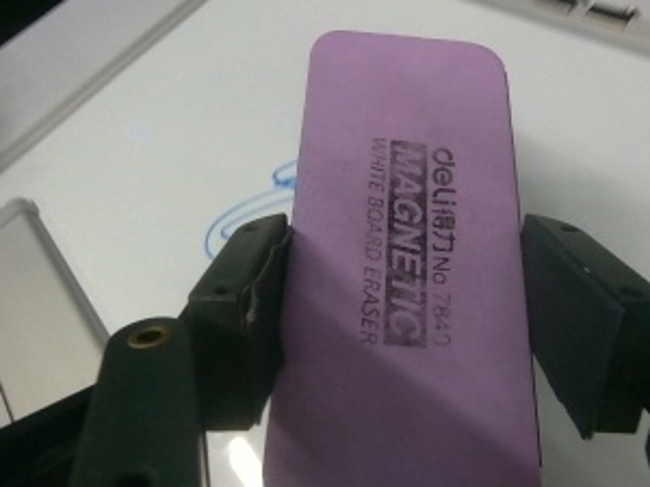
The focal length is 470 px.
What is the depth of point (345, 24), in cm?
25.6
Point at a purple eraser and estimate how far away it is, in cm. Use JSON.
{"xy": [404, 405], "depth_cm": 8.2}
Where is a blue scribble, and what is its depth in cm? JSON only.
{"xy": [267, 202], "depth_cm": 21.1}
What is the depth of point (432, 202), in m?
0.097
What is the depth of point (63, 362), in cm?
19.8
